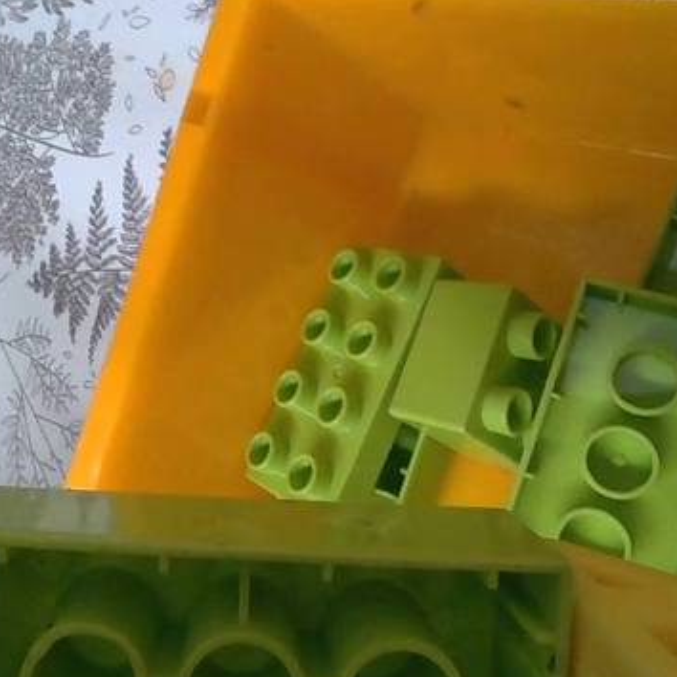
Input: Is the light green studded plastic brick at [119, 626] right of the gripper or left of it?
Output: left
